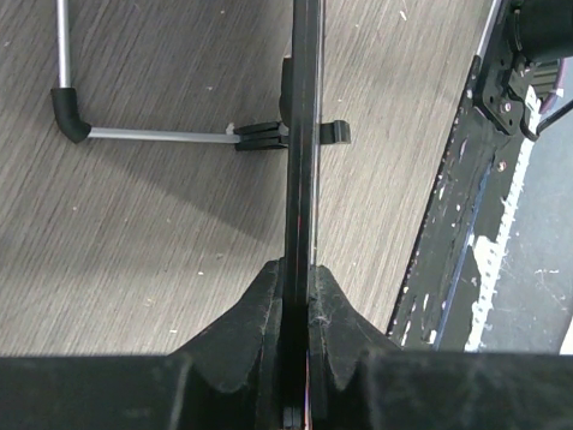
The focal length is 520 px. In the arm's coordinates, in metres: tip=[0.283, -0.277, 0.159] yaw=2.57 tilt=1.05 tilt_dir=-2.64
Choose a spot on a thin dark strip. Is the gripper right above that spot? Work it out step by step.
Thin dark strip: at (305, 100)
Spot straight below the gripper: (114, 246)
Gap right in the picture ≈ -0.023 m (as if seen from straight overhead; perspective puts the point's pixel right of the landing spot)
Gap up in the picture ≈ 0.042 m
Picture right, in the arm's axes = (cos(yaw), sin(yaw)) = (cos(2.57), sin(2.57)) = (-0.841, 0.541)
Picture up, in the arm's axes = (-sin(yaw), cos(yaw)) = (-0.541, -0.841)
Move = gap right * picture right + gap up * picture up = -0.023 * (-0.841, 0.541) + 0.042 * (-0.541, -0.841) = (-0.003, -0.048) m
New position = tip + move = (0.283, -0.277) + (-0.003, -0.048) = (0.280, -0.325) m
Distance to move = sqrt((-0.003)^2 + (-0.048)^2) = 0.048 m
Lined up (within 0.02 m)? 0.048 >= 0.02, so no
